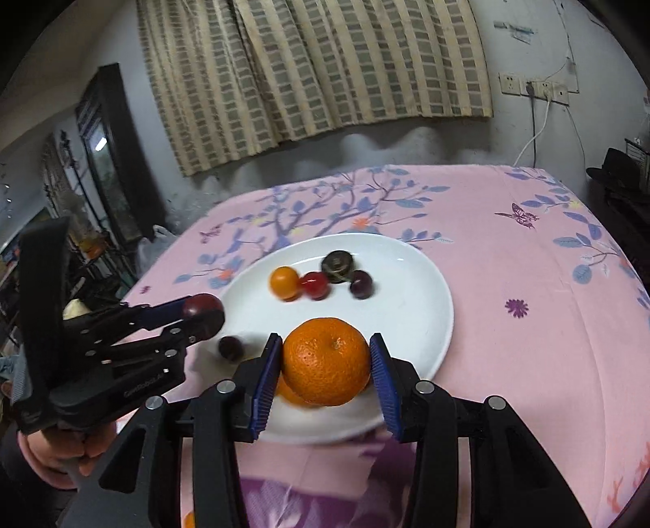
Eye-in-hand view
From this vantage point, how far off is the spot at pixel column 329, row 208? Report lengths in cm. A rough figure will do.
45 centimeters
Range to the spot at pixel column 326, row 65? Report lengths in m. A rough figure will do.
0.67 meters
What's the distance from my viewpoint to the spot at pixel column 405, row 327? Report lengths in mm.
221 millimeters
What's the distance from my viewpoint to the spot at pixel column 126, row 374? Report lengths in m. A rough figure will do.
0.09 meters
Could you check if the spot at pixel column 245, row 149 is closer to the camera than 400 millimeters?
no
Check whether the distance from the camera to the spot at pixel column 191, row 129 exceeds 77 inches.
no
